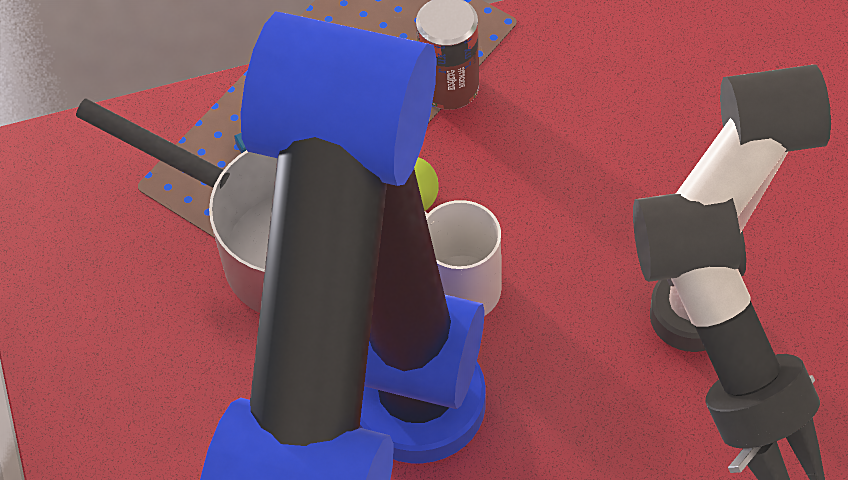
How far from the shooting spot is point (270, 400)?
1.38 metres

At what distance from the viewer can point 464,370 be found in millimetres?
1887

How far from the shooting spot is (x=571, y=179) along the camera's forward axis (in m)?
2.16

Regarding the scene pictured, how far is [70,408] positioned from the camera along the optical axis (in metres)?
2.03

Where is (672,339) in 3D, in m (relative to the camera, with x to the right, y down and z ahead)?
(0.252, 0.101, 2.024)

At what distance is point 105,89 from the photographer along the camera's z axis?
2.77m

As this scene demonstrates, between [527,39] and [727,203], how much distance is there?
0.76 meters

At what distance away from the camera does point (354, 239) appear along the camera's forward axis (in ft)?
4.53

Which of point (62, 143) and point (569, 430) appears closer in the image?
point (569, 430)

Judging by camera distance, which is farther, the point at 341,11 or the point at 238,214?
the point at 341,11

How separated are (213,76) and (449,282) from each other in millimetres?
427

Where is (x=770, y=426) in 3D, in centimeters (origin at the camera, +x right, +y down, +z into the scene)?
(27.2, 14.6, 156.9)

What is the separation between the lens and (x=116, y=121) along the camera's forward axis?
6.799 feet

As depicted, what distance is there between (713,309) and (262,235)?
695 millimetres

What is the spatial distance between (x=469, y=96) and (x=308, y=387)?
2.881 feet

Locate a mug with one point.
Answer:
(466,245)

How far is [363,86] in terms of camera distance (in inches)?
53.56

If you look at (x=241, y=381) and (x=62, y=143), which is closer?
(x=241, y=381)
